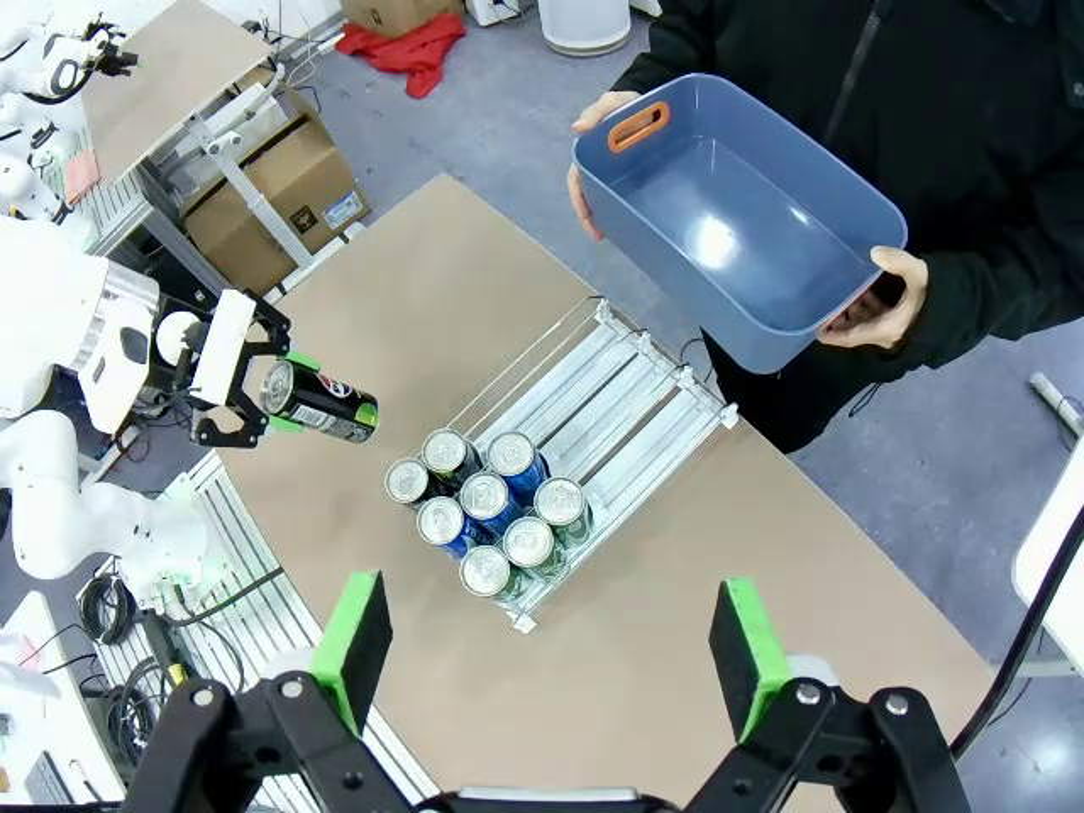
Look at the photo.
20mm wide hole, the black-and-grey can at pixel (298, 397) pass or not No.
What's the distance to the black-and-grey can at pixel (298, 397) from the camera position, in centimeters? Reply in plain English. Seen from the camera, the black-and-grey can at pixel (298, 397) lies at a depth of 50.7cm.
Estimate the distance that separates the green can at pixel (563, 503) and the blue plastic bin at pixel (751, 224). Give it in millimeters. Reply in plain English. Measured point to point, the green can at pixel (563, 503) and the blue plastic bin at pixel (751, 224) are 350mm apart.
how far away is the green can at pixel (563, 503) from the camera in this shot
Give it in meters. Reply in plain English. The z-distance from the camera to the green can at pixel (563, 503) is 0.614m.
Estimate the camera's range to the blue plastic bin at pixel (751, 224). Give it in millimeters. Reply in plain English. The estimated depth of the blue plastic bin at pixel (751, 224) from the camera is 588mm.
